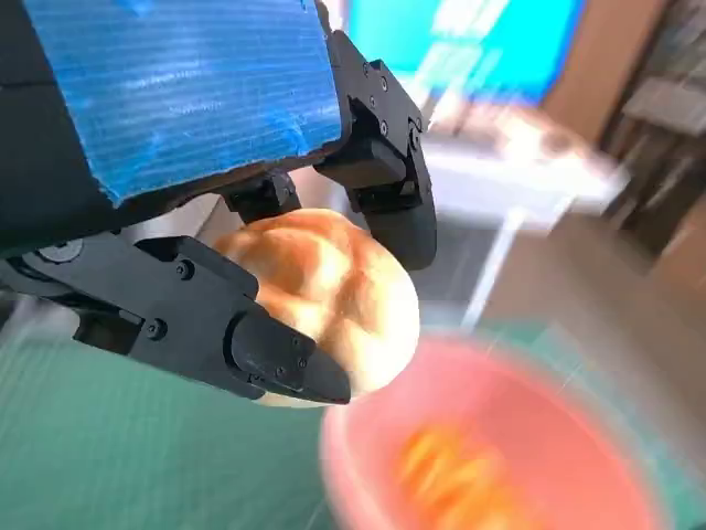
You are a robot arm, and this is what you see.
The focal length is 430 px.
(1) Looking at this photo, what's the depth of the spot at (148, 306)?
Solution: Around 7.5 centimeters.
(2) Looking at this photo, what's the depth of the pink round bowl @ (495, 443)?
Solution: Around 30.3 centimeters.
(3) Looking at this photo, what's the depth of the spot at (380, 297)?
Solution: Around 13.6 centimeters.
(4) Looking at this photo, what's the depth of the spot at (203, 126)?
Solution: Around 6.1 centimeters.
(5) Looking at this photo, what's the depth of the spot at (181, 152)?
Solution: Around 5.9 centimeters.
